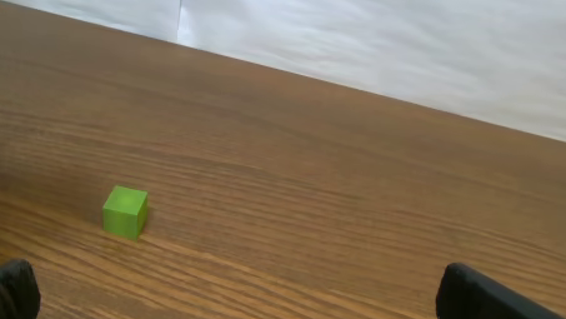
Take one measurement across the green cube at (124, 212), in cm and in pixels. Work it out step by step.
True span ~ 3.8 cm
Opposite edges: (120, 235), (129, 188)
Span in the image = sqrt((129 - 120)**2 + (235 - 188)**2) = 48 px
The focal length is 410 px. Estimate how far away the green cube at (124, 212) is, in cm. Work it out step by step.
Distance = focal length * true span / span in the image = 410 * 3.8 / 48 = 32.5 cm
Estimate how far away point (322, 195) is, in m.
0.393
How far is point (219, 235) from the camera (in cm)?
33.0
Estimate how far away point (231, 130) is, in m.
0.461
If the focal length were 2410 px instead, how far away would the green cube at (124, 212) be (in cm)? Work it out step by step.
Distance = focal length * true span / span in the image = 2410 * 3.8 / 48 = 190.8 cm
